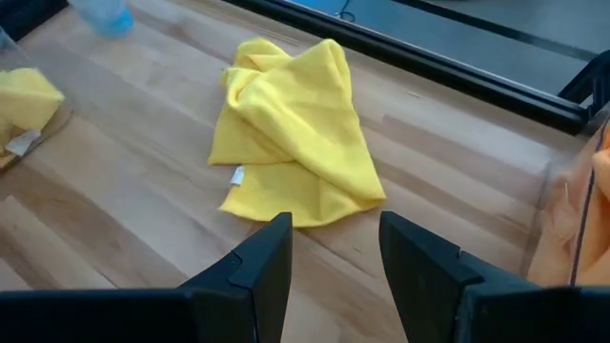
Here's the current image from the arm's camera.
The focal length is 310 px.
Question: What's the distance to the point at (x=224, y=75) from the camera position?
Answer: 36.2 cm

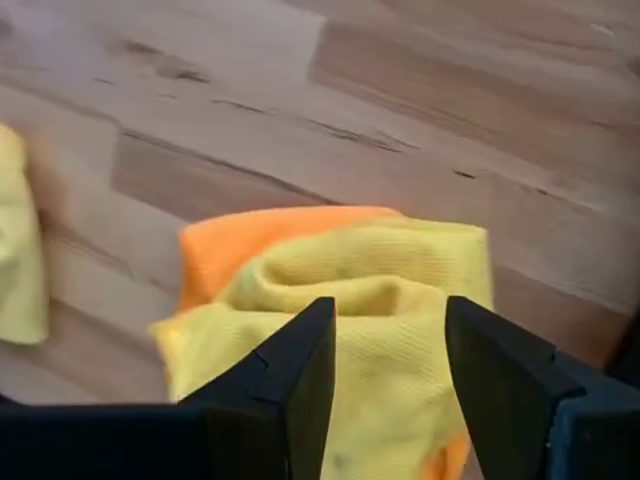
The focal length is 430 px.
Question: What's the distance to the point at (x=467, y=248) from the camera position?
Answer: 20.1 cm

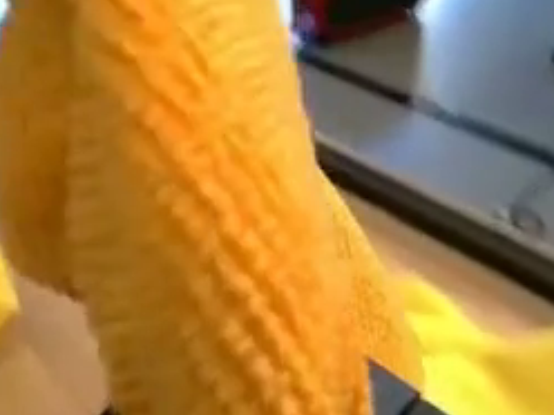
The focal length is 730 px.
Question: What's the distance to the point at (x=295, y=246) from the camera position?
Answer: 6.7 cm

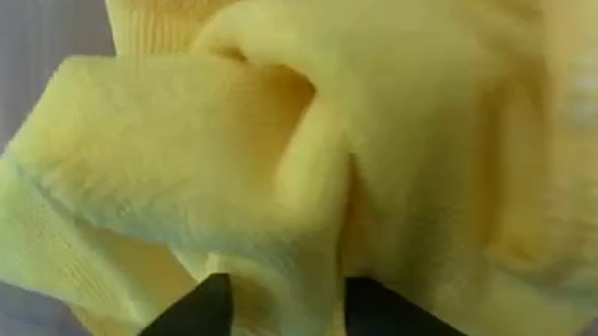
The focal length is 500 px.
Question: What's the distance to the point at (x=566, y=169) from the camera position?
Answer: 8.9 cm

